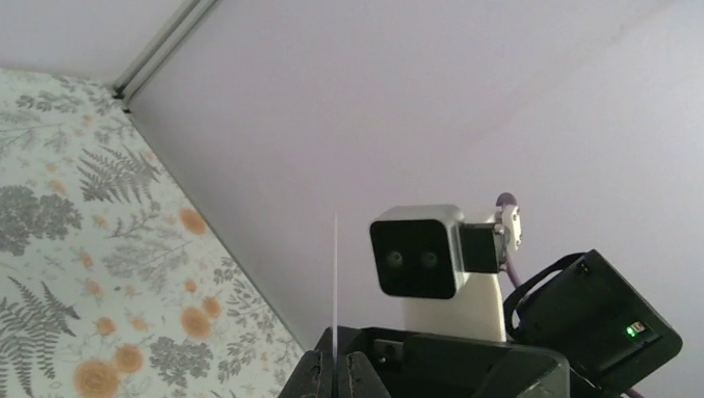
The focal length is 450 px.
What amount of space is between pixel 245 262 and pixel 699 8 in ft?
2.292

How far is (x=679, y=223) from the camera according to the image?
1.934 ft

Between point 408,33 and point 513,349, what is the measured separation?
53.6 centimetres

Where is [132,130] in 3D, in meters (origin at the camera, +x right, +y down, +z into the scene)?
(-0.334, -0.104, 0.668)

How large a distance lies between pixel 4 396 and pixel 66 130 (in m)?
0.346

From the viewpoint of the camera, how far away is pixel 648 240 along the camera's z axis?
1.974 feet

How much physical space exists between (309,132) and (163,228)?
0.254 meters

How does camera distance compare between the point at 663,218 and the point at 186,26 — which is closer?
the point at 663,218

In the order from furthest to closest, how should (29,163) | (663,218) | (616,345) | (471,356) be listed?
(663,218) > (29,163) > (616,345) > (471,356)

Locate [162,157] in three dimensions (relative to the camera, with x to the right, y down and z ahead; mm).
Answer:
(-303, -66, 705)

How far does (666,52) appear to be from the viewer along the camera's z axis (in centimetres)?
56.6

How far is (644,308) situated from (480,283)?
10.0 cm

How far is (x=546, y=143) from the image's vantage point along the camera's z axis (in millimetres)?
615

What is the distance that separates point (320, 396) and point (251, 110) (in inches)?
26.49

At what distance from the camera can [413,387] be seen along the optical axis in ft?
0.691

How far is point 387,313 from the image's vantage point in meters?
0.705

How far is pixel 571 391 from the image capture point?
255mm

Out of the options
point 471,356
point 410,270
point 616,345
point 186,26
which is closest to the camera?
point 471,356

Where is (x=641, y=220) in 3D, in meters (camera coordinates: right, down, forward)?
(0.374, 0.029, 0.601)

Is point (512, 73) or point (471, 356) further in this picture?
point (512, 73)

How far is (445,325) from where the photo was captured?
228 mm

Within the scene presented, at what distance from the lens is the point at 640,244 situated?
0.606 m

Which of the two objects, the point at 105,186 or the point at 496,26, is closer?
the point at 105,186
